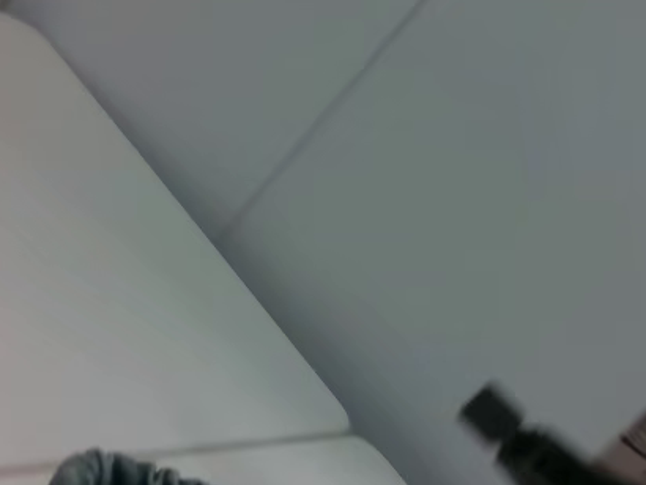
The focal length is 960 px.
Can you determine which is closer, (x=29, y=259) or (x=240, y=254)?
(x=29, y=259)

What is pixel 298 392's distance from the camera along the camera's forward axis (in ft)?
2.42

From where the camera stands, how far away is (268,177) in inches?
34.04

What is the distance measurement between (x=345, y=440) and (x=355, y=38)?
34.4cm

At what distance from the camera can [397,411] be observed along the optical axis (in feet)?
2.63

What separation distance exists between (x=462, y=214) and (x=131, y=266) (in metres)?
0.27

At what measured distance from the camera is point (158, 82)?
3.026ft

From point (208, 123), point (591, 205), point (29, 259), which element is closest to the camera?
point (29, 259)

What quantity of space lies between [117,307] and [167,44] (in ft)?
1.18

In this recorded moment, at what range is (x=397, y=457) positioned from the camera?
2.629ft

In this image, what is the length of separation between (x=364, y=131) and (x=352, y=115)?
1.9 cm

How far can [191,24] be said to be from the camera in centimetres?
90.7

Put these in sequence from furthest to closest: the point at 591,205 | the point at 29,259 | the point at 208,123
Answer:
the point at 208,123, the point at 591,205, the point at 29,259

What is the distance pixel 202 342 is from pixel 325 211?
0.20 metres

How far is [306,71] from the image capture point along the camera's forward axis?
33.57 inches

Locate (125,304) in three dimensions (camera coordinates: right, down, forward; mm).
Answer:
(-136, 43, 656)

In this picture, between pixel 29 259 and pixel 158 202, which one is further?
pixel 158 202

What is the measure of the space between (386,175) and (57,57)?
14.76 inches

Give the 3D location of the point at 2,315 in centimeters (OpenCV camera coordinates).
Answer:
(-18.2, 4.2, 54.4)

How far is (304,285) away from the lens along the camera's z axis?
845mm

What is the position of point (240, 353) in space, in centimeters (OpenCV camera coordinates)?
(-6.2, 8.4, 72.1)

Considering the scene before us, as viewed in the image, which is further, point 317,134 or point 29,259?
point 317,134

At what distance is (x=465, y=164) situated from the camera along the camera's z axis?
2.573 feet
